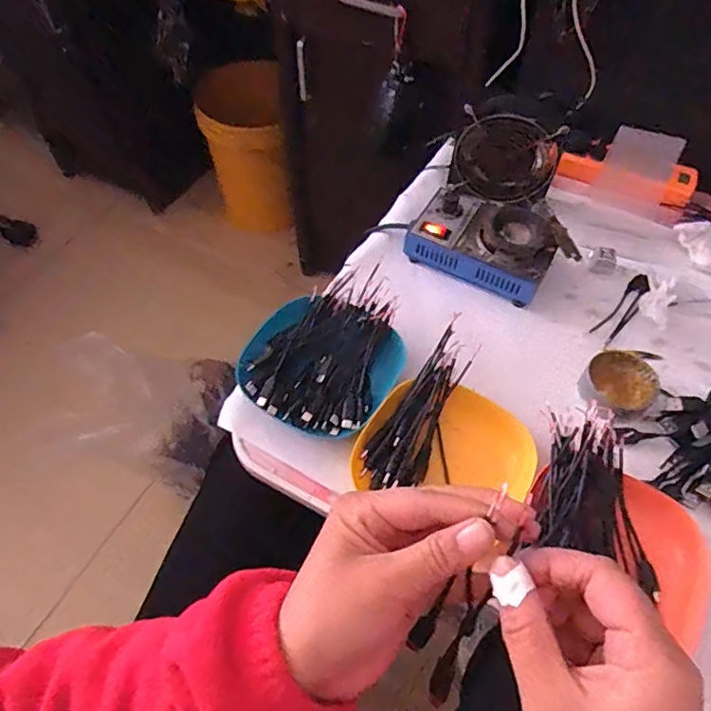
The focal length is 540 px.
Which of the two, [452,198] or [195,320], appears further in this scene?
[195,320]

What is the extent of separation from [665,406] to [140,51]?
1298 mm

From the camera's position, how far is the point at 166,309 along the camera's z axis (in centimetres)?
158.9

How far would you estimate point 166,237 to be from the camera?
1.54 m

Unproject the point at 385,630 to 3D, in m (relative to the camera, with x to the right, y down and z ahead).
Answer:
(0.014, 0.130, 0.255)

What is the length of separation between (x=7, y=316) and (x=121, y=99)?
634 millimetres

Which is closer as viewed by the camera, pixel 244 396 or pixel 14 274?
pixel 244 396

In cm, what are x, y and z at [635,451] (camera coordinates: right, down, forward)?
(24.7, 8.5, 47.8)

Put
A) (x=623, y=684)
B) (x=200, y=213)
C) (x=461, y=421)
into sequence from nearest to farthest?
(x=623, y=684), (x=461, y=421), (x=200, y=213)

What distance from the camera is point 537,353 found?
54.8cm

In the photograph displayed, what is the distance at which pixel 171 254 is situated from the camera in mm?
1563

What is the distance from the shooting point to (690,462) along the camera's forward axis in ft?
1.52

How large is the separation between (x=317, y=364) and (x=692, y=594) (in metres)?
0.35

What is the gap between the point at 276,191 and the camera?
1435 millimetres

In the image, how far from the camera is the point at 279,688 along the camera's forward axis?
0.24 m

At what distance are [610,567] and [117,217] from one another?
4.952ft

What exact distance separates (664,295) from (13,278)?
1.44m

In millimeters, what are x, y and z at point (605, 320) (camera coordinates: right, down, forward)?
(262, -36, 568)

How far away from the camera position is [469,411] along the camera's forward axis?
49.4 cm

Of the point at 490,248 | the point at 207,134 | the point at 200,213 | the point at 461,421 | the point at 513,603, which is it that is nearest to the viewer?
the point at 513,603

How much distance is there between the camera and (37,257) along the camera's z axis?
4.587 feet

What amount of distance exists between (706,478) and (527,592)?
30.6 centimetres

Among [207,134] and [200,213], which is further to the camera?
[200,213]
